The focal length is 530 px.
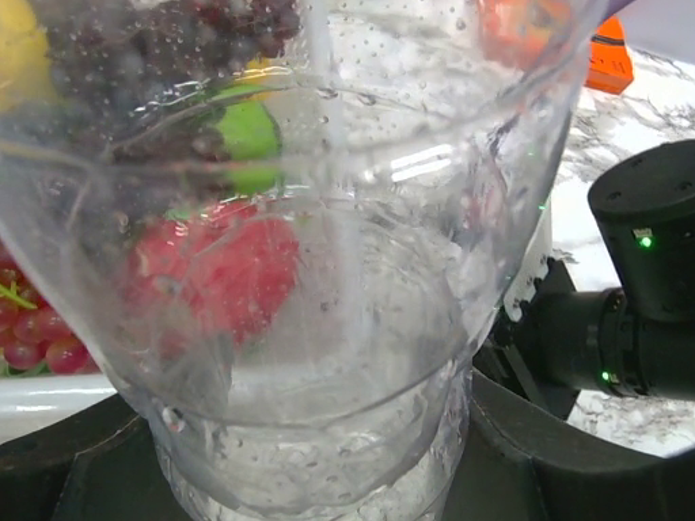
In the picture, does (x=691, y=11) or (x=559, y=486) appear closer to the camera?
(x=559, y=486)

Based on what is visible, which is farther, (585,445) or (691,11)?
(691,11)

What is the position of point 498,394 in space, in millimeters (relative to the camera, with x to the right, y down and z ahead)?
(28, 25, 97)

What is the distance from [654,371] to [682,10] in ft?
1.910

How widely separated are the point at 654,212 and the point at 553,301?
104mm

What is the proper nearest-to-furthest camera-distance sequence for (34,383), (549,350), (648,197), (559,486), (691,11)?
(559,486), (648,197), (34,383), (549,350), (691,11)

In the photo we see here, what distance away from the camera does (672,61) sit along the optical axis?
69.5 centimetres

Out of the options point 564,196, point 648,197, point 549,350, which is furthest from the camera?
point 564,196

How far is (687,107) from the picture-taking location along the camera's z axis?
2.163ft

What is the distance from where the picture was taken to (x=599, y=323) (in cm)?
27.4

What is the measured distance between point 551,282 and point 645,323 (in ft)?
0.210

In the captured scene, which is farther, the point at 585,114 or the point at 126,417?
the point at 585,114

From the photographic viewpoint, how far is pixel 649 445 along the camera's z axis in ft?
1.435

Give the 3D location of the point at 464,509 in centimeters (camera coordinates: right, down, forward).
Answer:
(2.1, 4.5, 9.4)

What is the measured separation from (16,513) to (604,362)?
277 mm

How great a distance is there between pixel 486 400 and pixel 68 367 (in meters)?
0.235

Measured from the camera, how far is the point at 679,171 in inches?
8.55

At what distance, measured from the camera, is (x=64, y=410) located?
0.777 feet

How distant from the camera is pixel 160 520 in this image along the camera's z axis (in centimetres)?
9.4

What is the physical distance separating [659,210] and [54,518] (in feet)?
0.720

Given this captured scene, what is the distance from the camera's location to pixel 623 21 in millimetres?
658

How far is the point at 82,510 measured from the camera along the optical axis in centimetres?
6.5

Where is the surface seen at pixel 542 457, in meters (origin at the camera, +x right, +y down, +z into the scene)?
(0.025, 0.025, 0.066)
